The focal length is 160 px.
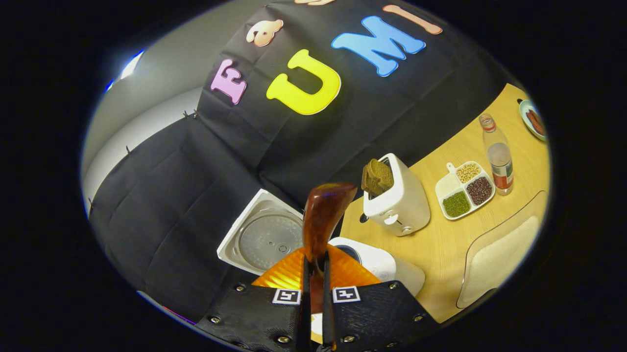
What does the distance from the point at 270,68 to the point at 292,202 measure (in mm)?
907

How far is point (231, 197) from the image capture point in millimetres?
847

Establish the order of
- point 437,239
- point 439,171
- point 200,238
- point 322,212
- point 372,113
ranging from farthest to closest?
point 200,238, point 372,113, point 439,171, point 437,239, point 322,212

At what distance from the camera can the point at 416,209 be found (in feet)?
1.038

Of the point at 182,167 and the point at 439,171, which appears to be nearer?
the point at 439,171

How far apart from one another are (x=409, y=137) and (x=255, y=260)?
0.750 m

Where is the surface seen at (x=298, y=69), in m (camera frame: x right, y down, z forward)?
(-0.074, -0.565, 0.554)

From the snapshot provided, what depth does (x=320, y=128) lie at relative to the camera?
707 mm

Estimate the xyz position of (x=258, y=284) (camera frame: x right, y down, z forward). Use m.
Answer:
(-0.035, 0.075, 0.073)

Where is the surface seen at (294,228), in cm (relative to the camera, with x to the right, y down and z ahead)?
(-5.1, 14.4, 38.5)

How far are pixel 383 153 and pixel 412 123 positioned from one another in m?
0.213

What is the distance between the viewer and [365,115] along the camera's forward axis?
23.55 inches

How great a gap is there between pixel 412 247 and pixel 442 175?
0.909 ft

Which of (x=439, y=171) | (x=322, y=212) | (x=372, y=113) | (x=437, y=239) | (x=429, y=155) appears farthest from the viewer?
(x=372, y=113)

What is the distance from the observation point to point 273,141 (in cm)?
82.6

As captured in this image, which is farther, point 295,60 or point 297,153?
point 297,153

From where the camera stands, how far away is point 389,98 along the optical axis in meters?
0.509

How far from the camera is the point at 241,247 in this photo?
313mm

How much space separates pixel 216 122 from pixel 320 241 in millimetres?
1138

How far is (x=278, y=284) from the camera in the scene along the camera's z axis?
0.248 feet

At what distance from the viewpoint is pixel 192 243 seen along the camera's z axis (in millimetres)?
628

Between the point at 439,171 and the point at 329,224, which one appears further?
the point at 439,171
